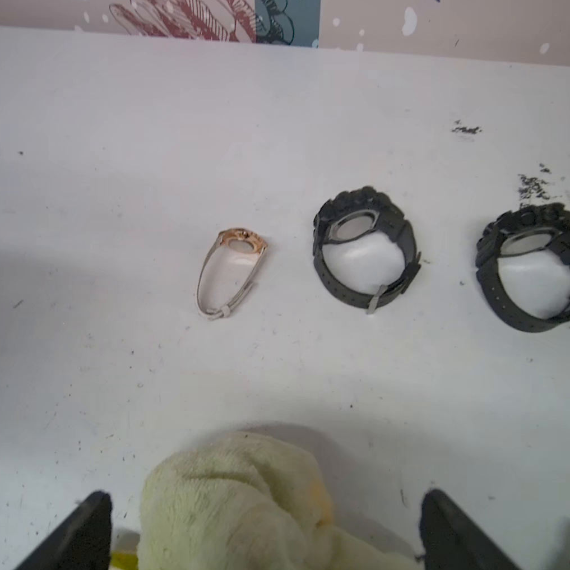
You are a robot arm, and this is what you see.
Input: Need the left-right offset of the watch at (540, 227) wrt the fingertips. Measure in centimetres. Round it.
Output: Right by 18 cm
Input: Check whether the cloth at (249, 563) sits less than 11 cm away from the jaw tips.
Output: Yep
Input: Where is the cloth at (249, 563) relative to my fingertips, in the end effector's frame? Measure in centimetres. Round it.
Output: Left by 1 cm, down by 5 cm and forward by 1 cm
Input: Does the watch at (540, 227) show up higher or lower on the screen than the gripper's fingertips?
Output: Higher
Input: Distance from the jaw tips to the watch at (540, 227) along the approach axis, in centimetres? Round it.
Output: 18 cm
